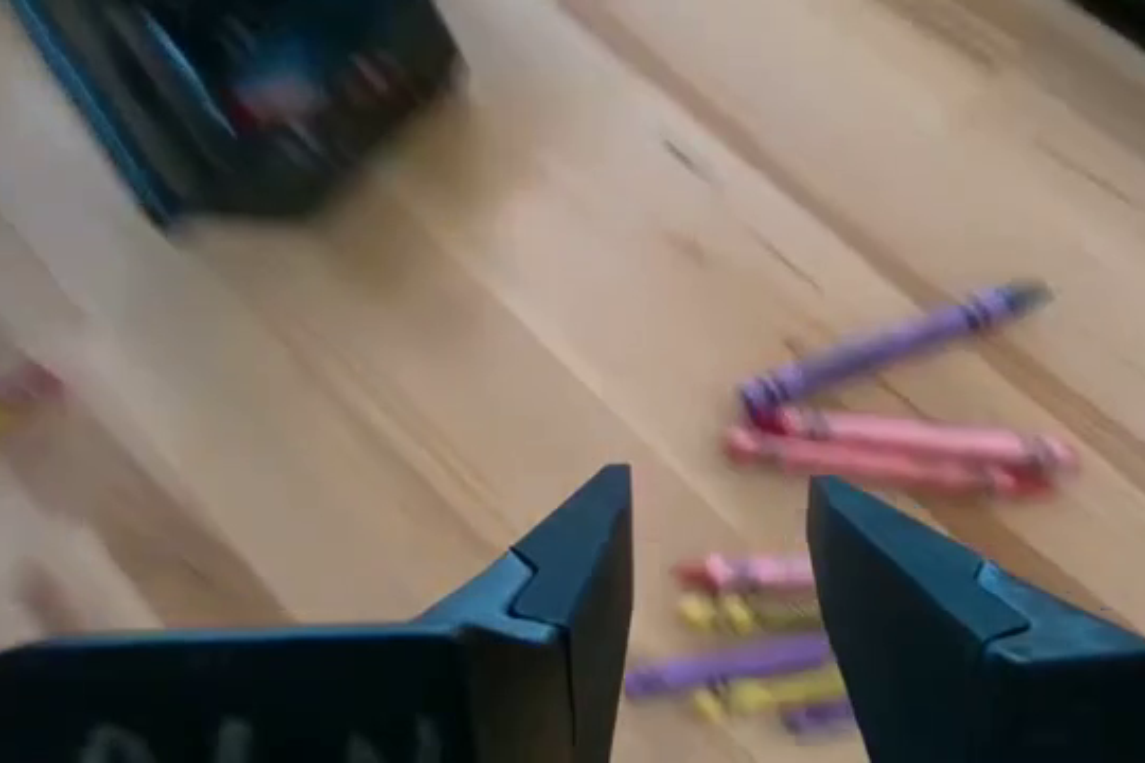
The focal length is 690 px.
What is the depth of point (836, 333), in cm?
21.0
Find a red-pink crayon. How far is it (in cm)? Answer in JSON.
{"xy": [929, 441], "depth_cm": 19.5}
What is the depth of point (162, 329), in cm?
26.6
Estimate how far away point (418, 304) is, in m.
0.242
